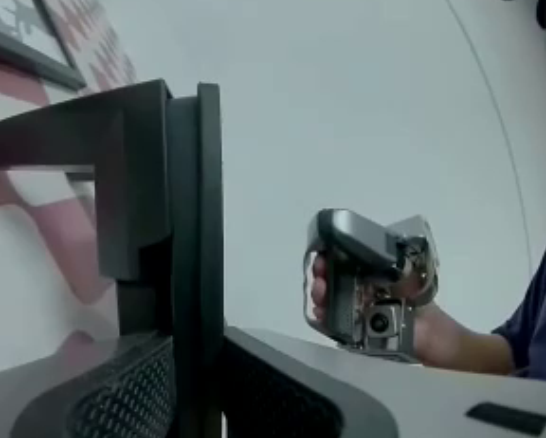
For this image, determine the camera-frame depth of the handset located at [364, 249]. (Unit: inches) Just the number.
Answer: 9.4
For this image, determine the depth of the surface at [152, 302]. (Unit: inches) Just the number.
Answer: 3.8
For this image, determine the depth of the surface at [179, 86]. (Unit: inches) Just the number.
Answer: 35.0
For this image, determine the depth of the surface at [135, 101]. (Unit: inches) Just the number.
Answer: 3.0
